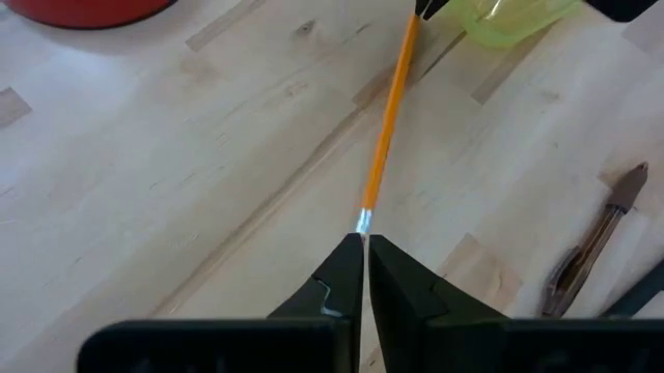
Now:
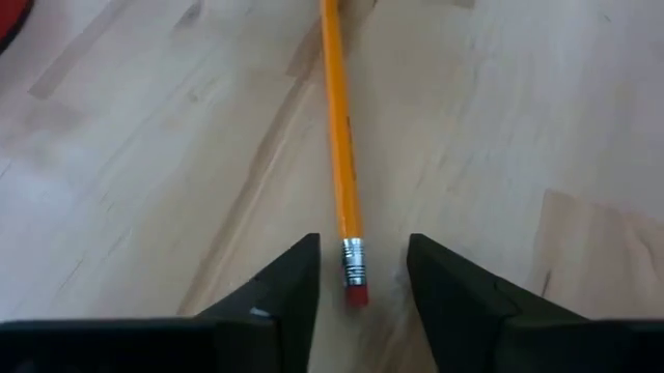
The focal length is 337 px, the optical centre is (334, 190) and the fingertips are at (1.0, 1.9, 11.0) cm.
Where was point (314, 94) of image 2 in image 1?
[365, 122]
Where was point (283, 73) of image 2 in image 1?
[350, 99]
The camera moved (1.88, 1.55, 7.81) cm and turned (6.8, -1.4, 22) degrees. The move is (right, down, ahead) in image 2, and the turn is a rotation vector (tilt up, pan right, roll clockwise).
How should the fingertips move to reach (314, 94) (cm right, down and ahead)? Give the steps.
In image 1: (365, 122)
Lens distortion: small
With the camera's turn undone = (365, 122) rotated by (-6.8, 1.4, -22) degrees = (353, 154)
Shift in y = 154 - 94 = 60 px
Pixels from centre = 154 - 190 = -36 px
Depth = (focal length · move down - pixels from centre · move ahead) / shift = (337 · 1.55 - (-36) · 7.81) / 60 = (522.35 - (-281.16)) / 60 = 803.51 / 60 = 13.4 cm
Right of the camera = (x - centre x) · depth / focal length = (314 - 334) · 13.4 / 337 = -0.8 cm
Down from the camera = (y - centre y) · depth / focal length = (94 - 190) · 13.4 / 337 = -3.8 cm
From the fingertips = (right, down, depth) - fingertips = (-0.8, -3.8, 13.4) - (1.0, 1.9, 11.0) = (-1.8, -5.7, 2.4) cm
Between the fingers? no
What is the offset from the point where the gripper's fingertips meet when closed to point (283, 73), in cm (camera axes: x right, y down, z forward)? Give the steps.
In image 1: (350, 99)
Lens distortion: small
With the camera's turn undone = (350, 99) rotated by (-6.8, 1.4, -22) degrees = (331, 139)
Shift in y = 139 - 73 = 66 px
Pixels from centre = 139 - 190 = -51 px
Depth = (focal length · move down - pixels from centre · move ahead) / shift = (337 · 1.55 - (-51) · 7.81) / 66 = (522.35 - (-398.31)) / 66 = 920.66 / 66 = 13.9 cm
Right of the camera = (x - centre x) · depth / focal length = (283 - 334) · 13.9 / 337 = -2.1 cm
Down from the camera = (y - centre y) · depth / focal length = (73 - 190) · 13.9 / 337 = -4.8 cm
From the fingertips = (right, down, depth) - fingertips = (-2.1, -4.8, 13.9) - (1.0, 1.9, 11.0) = (-3.1, -6.7, 2.9) cm
Between the fingers? no
